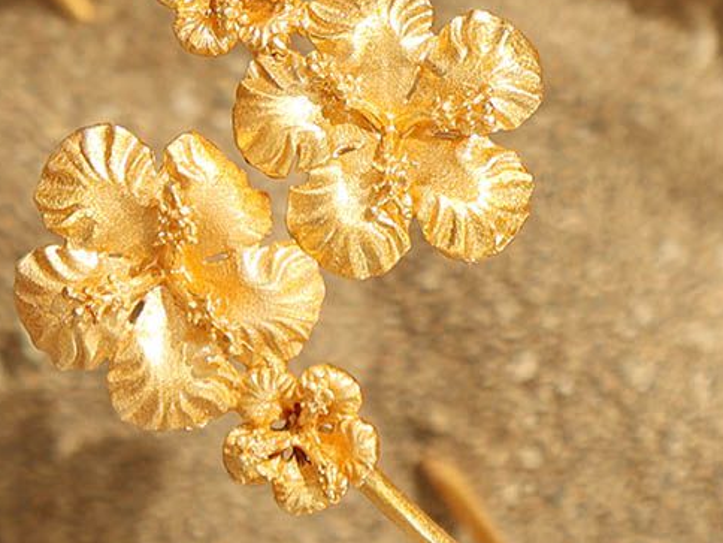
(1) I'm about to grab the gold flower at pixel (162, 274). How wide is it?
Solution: 0.7 in.
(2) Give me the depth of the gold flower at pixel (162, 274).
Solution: 7.2 in.
